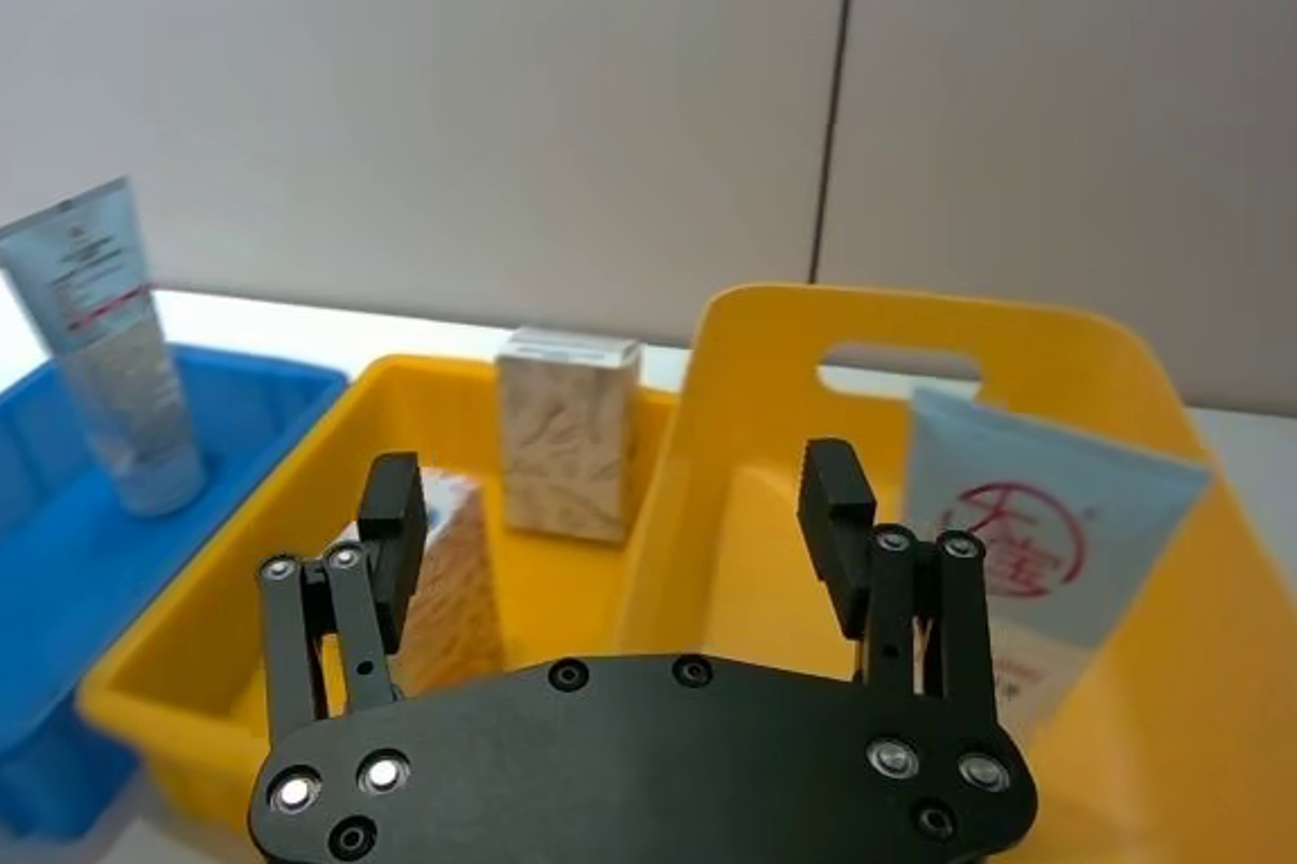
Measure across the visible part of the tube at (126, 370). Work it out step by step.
Real span: about 16.8 cm
Opposite edges: (55, 206), (183, 503)
Span in the image = sqrt((183 - 55)^2 + (503 - 206)^2) = 323 px
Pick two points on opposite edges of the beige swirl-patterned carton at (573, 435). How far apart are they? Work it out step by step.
Real span: about 6.6 cm
Opposite edges: (502, 432), (635, 439)
Span in the image = sqrt((635 - 502)^2 + (439 - 432)^2) = 133 px
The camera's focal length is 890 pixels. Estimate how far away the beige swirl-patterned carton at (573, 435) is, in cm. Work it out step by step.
Distance = focal length * real span / span in the image = 890 * 6.6 / 133 = 44.2 cm
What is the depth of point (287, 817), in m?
0.104
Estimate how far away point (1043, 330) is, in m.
0.431
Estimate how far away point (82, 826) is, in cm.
33.4
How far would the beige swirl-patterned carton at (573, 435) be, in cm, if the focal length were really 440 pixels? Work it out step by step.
Distance = focal length * real span / span in the image = 440 * 6.6 / 133 = 21.8 cm
